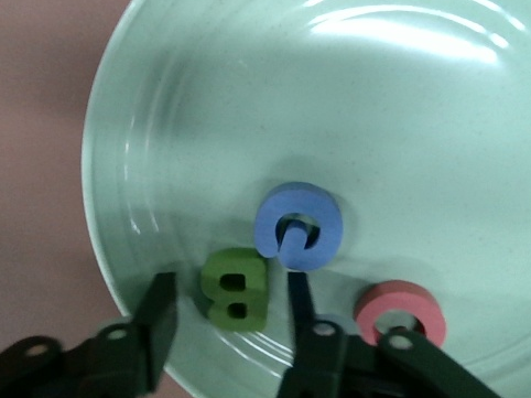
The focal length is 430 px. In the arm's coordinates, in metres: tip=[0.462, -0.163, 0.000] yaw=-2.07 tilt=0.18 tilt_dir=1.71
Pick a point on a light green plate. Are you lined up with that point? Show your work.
Light green plate: at (386, 41)
Where the gripper would land: (230, 294)
Error right in the image ~ 0.053 m
Error up in the image ~ 0.094 m
Image right, in the arm's axes = (cos(yaw), sin(yaw)) = (cos(-2.07), sin(-2.07)) = (-0.479, -0.878)
Image up, in the arm's axes = (-sin(yaw), cos(yaw)) = (0.878, -0.479)
Move = error right * image right + error up * image up = 0.053 * (-0.479, -0.878) + 0.094 * (0.878, -0.479) = (0.057, -0.092) m
Target = tip + move = (0.462, -0.163) + (0.057, -0.092) = (0.519, -0.255) m
Distance to move = sqrt(0.057**2 + (-0.092)**2) = 0.108 m
Lined up (within 0.02 m)? 0.108 >= 0.02, so no
